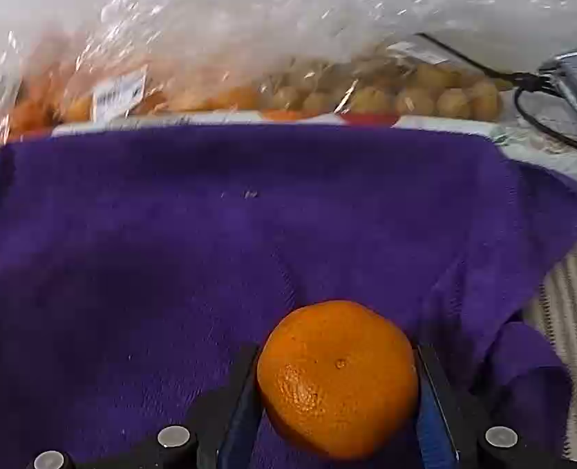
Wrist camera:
How far away from the viewer does the surface at (x=423, y=29) sit?
20.4 centimetres
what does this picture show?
A wrist-camera view of a gripper with a round orange fruit above a purple cloth, with bagged produce behind it.
Estimate depth: the mandarin near (x=338, y=377).
9.4 centimetres
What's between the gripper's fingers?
an orange citrus fruit
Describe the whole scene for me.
A gripper is holding an orange citrus fruit over a purple cloth. Behind the cloth there are clear plastic bags, some with orange items and one with small round yellowish-brown ones. A black cable is at the upper right, and some striped fabric shows at the right edge.
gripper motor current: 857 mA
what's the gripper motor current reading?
The gripper motor current is 857 mA.
